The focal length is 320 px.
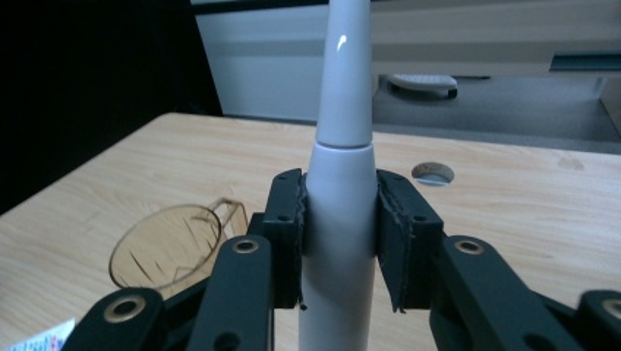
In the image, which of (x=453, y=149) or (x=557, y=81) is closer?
(x=453, y=149)

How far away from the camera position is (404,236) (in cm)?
7.5

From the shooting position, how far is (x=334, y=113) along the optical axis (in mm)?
86

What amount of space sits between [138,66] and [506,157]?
1484mm

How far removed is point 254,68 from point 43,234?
1.322 meters

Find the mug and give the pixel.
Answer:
(170,246)

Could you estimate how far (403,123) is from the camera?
5.224 ft

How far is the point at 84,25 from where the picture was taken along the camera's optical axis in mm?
1180

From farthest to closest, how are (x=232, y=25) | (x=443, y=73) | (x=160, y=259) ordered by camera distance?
(x=232, y=25) > (x=443, y=73) > (x=160, y=259)

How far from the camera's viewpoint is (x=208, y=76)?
145.1 centimetres

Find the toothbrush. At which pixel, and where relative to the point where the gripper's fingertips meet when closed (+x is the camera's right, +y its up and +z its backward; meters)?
(340, 182), offset (0.000, 0.005, 0.025)

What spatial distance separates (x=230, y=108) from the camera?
1786 millimetres

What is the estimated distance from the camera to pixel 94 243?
37.9 centimetres

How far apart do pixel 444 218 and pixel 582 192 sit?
0.489ft

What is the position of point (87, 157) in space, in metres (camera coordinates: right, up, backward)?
(-0.902, 0.073, -1.280)

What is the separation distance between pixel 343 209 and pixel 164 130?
59.6 cm

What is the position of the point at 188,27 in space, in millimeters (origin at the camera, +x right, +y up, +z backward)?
(-510, 622, -1327)

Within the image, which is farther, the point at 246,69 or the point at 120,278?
the point at 246,69

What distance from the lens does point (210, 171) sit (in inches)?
18.44
